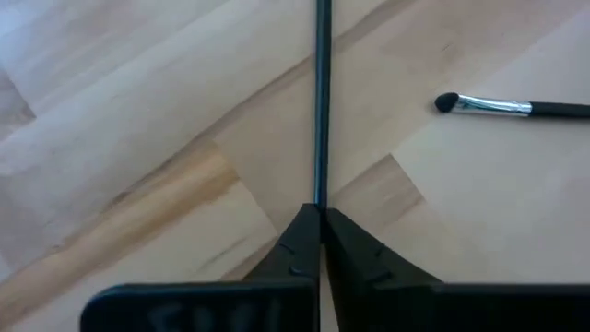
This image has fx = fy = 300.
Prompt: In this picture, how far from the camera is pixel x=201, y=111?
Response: 93 millimeters

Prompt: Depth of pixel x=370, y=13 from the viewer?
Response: 98 millimeters

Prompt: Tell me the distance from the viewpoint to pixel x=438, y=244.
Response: 99 millimeters

